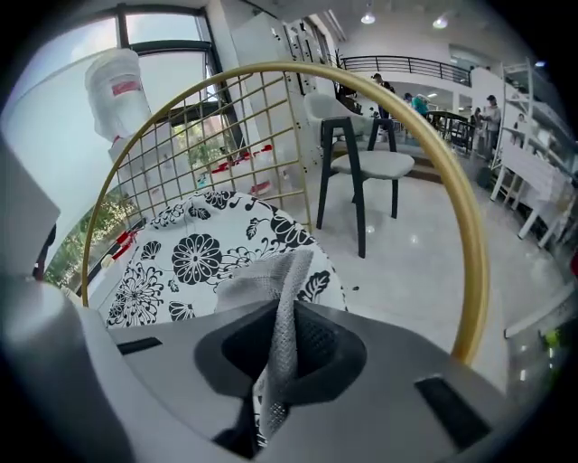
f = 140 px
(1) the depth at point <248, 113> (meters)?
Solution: 1.13
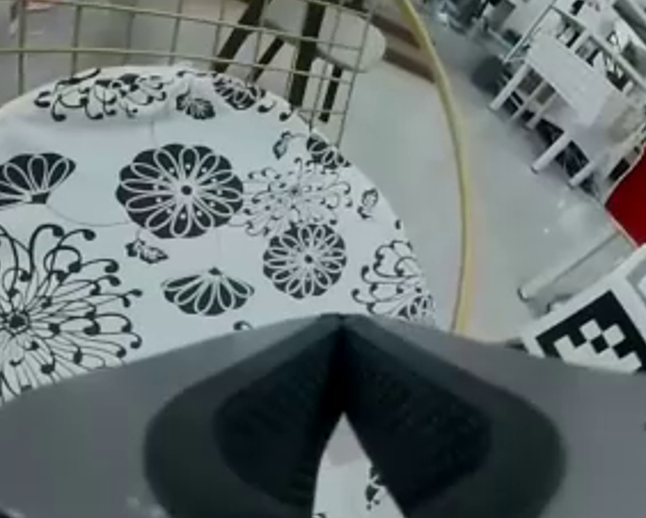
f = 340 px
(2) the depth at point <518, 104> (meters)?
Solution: 2.64
